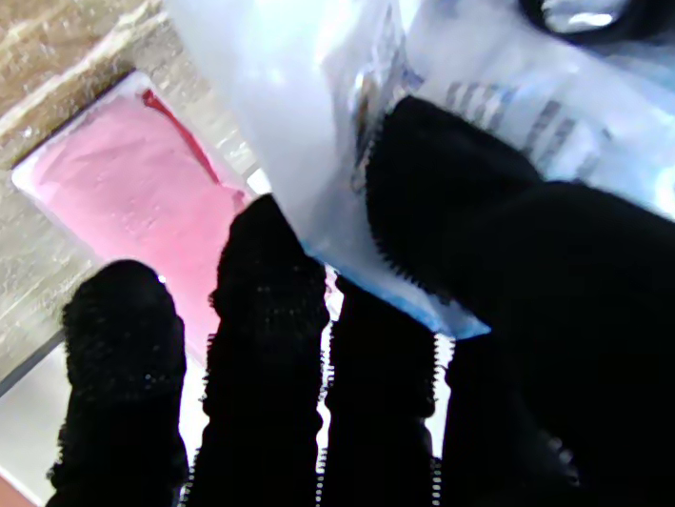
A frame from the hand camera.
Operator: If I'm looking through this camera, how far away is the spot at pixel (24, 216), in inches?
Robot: 8.7 inches
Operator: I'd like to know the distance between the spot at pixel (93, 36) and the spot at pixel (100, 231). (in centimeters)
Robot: 6.3 centimeters
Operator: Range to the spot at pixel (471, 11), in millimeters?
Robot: 85 millimeters
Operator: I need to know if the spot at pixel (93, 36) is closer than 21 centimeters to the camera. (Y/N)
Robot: Y
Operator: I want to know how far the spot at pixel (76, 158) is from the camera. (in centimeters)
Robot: 17.9 centimeters
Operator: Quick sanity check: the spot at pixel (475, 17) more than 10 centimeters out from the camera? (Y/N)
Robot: N
